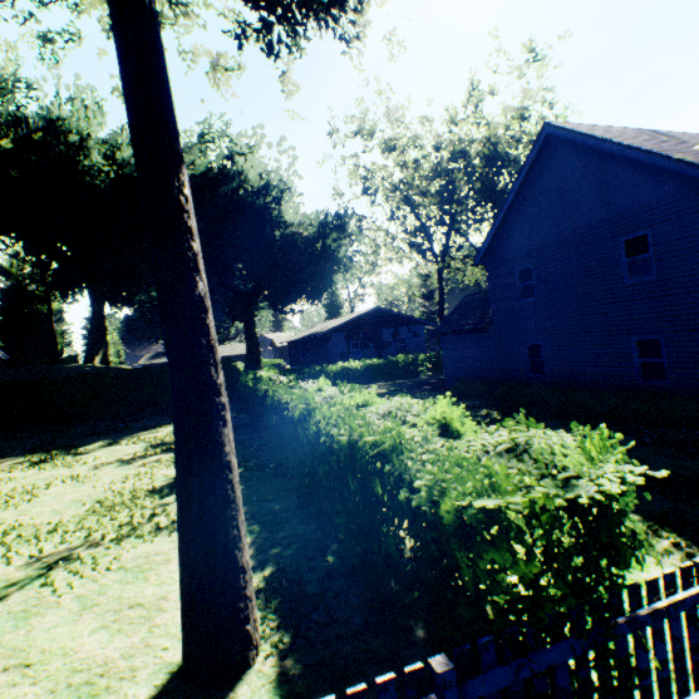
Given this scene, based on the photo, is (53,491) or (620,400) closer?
(53,491)

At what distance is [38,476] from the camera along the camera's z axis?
13319mm

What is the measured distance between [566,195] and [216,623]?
709 inches

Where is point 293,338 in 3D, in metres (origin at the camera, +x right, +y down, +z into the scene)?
(-7.39, -1.50, 51.42)

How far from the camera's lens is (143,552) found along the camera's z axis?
7242 millimetres

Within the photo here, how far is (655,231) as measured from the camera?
13347mm

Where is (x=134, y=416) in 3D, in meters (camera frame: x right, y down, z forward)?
(-14.33, 4.41, 26.27)

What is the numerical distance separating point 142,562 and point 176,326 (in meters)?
4.97

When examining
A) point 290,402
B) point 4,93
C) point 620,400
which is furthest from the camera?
point 4,93

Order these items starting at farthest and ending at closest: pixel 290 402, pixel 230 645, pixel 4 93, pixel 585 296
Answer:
pixel 4 93, pixel 585 296, pixel 290 402, pixel 230 645

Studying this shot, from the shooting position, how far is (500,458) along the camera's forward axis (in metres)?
3.71

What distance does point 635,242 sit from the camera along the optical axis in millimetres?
19524

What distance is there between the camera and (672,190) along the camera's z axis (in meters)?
12.8

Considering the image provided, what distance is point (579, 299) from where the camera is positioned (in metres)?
16.3

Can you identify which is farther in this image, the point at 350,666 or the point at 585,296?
the point at 585,296

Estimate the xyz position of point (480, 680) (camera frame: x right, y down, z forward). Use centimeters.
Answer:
(84, 216, 274)

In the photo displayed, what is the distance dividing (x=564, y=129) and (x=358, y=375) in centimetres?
2200

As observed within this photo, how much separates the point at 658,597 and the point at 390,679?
7.59ft

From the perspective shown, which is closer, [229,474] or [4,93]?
[229,474]

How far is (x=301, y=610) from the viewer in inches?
209

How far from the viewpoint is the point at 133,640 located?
4982 mm

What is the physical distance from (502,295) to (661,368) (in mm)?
7582

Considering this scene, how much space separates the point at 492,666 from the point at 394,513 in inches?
73.2
